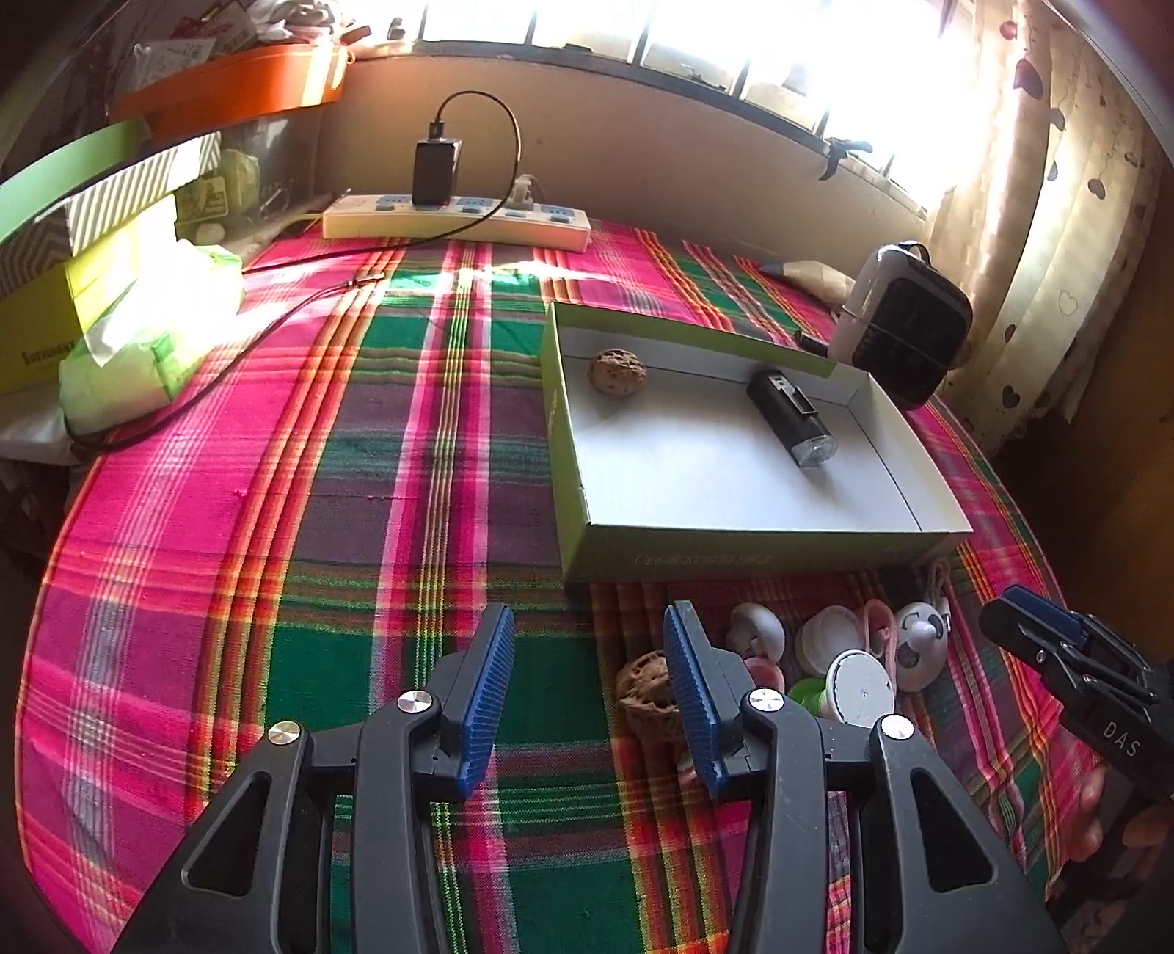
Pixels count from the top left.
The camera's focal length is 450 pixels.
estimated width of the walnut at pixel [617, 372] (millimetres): 30
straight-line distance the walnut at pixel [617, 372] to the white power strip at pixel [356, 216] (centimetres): 31
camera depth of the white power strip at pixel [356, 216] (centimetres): 31
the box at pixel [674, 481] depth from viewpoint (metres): 0.21
